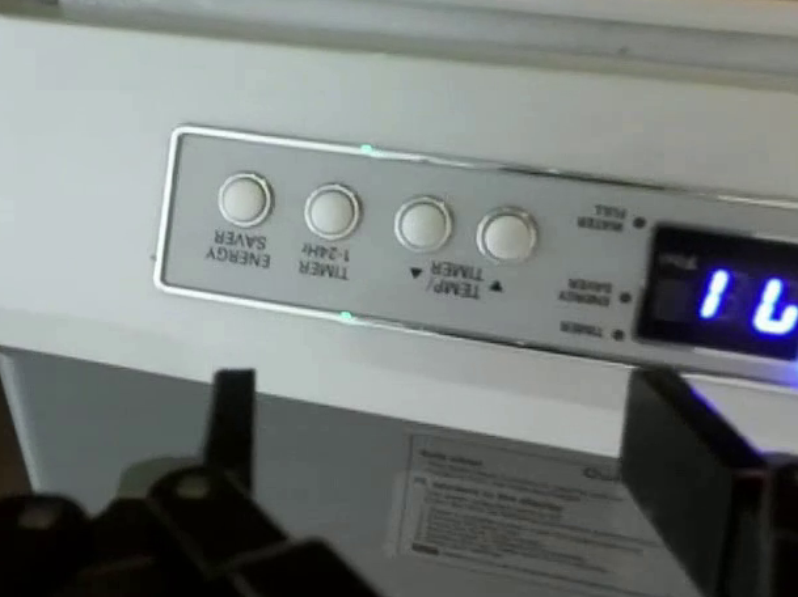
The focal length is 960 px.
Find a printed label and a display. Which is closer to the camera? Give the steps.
Printed label: pixel (519, 513), depth ≈ 30.5 cm
Display: pixel (729, 284), depth ≈ 24.9 cm
Comparison: 24.9 < 30.5
Closer: display
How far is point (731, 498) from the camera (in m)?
0.13
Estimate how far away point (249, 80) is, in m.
0.27
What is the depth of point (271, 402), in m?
0.30
